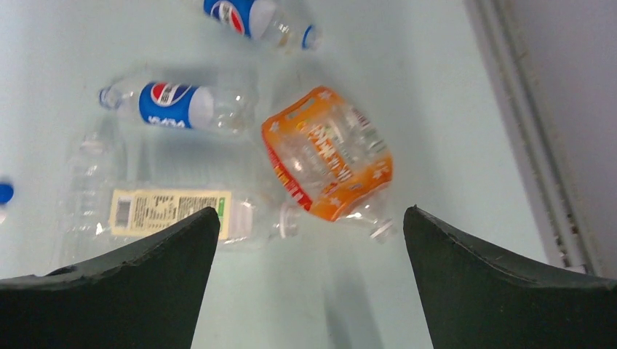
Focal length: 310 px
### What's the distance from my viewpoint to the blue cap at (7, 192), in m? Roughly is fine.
0.46m.

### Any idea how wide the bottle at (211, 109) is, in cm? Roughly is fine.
5cm.

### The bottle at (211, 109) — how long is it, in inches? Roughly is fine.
9in.

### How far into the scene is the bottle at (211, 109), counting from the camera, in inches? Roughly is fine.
15in.

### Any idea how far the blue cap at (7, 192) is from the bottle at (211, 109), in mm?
349mm.

